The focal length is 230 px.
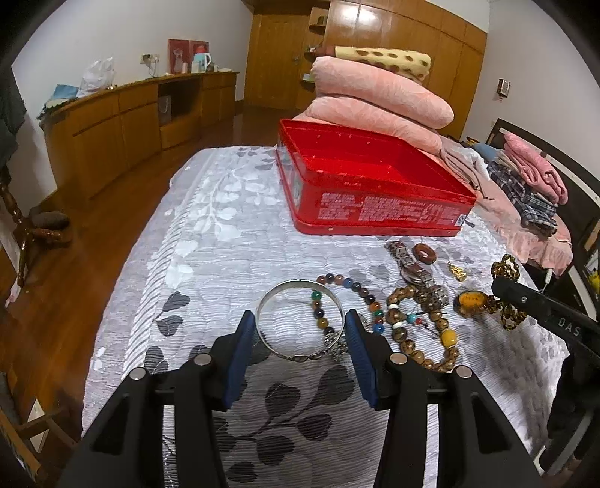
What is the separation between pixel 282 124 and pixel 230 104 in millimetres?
2591

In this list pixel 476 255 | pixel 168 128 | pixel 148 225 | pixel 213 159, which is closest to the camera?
pixel 148 225

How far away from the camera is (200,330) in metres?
0.141

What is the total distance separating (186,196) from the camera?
0.819 ft

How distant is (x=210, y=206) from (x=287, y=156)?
4.41 inches

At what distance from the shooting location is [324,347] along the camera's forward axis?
0.147 metres

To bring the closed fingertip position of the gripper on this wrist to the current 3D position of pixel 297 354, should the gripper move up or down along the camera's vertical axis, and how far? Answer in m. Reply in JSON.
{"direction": "down", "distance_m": 0.029}

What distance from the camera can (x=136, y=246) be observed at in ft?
0.608

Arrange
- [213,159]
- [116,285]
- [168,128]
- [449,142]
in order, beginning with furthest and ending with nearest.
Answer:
[449,142]
[168,128]
[213,159]
[116,285]

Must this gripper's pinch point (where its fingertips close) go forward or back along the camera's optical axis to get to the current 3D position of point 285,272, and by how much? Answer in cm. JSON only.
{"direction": "forward", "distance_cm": 6.1}

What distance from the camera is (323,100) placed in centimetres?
83.3

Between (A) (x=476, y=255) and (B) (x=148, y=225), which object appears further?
(A) (x=476, y=255)

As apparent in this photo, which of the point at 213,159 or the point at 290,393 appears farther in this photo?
the point at 213,159

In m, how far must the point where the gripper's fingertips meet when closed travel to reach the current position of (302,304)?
0.040

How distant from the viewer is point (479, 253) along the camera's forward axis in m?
0.264

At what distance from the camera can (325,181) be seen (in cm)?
19.1

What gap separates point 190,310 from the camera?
150mm

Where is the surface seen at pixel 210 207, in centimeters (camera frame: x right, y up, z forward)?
(-9.9, 5.4, 23.9)

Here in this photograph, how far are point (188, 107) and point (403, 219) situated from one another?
2323 mm

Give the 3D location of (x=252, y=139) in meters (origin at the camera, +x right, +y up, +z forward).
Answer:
(-0.437, 1.056, 1.874)

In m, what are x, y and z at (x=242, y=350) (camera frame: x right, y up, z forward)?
(-0.024, -0.039, 0.088)

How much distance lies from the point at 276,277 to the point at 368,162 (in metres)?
0.347

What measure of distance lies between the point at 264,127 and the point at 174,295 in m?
2.521

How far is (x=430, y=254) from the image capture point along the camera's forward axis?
0.235 metres

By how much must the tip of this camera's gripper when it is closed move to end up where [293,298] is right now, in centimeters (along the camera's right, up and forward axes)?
(-0.5, 0.3, 4.2)

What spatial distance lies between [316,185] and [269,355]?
14.1 cm

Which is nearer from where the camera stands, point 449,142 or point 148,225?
point 148,225
